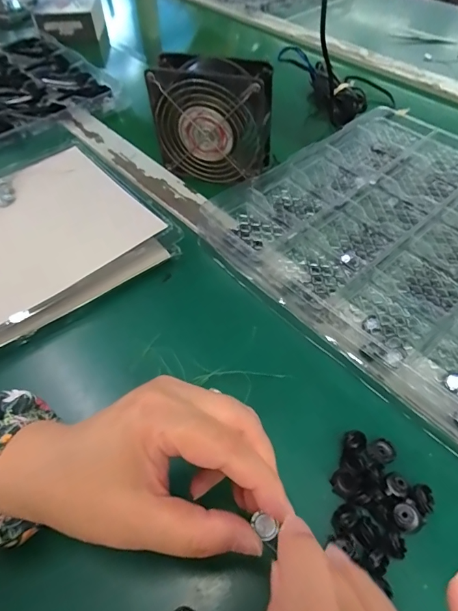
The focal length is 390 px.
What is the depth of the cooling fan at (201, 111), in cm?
41.9
